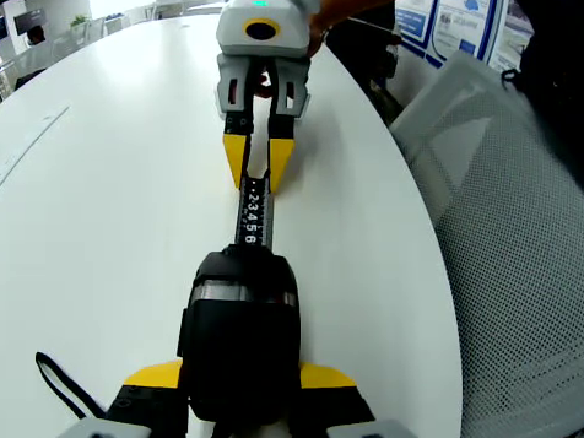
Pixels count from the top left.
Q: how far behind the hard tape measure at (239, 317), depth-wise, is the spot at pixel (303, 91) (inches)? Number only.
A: 5
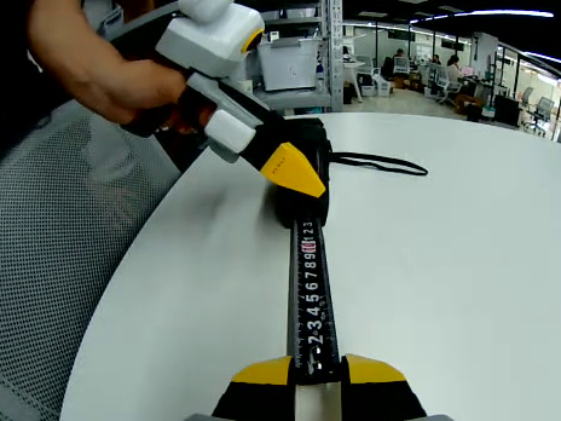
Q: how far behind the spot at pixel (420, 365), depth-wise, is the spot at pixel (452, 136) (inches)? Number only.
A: 12
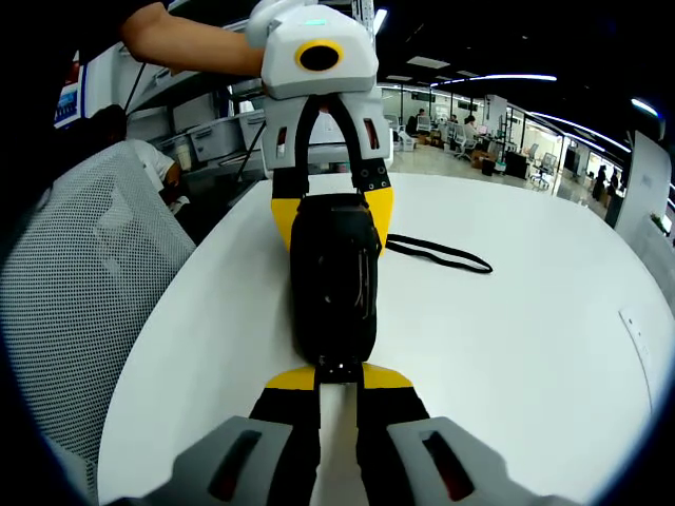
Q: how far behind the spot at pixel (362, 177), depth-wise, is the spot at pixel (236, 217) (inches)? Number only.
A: 7
